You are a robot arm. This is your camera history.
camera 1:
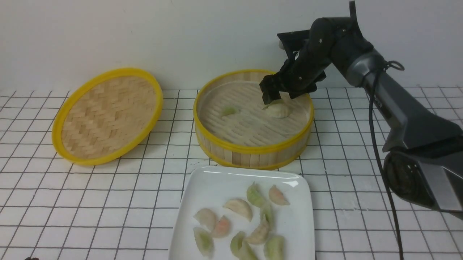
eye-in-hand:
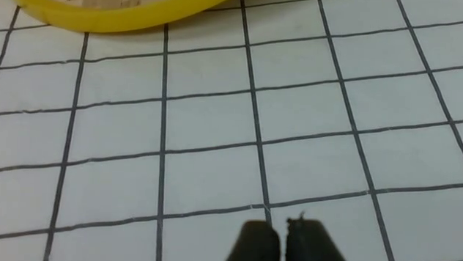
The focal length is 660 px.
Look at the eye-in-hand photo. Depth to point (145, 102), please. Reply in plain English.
13.4 inches from the camera.
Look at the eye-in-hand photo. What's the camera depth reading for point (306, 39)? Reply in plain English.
Point (306, 39) sits about 14.7 inches away.
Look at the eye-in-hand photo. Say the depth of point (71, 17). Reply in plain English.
Looks like 14.8 inches.
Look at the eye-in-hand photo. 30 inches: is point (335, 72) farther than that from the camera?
No.
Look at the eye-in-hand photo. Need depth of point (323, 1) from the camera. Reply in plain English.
Looks like 15.7 inches.
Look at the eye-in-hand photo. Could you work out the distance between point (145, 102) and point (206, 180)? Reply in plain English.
About 2.5 inches, straight-line.
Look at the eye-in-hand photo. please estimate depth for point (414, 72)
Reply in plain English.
Estimated at 13.6 inches.
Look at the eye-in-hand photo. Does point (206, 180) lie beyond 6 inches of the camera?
Yes.
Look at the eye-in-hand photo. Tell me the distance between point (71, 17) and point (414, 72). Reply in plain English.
About 7.6 inches.
